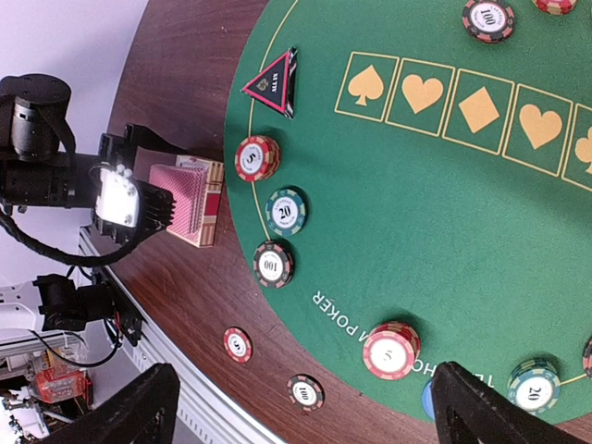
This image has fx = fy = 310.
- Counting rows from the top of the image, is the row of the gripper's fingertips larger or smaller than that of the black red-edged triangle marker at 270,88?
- larger
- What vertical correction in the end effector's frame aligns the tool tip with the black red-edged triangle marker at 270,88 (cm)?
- 8.9 centimetres up
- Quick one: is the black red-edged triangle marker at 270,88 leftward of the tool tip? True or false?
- true
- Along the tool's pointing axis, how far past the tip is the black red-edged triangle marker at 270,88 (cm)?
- 23.2 centimetres
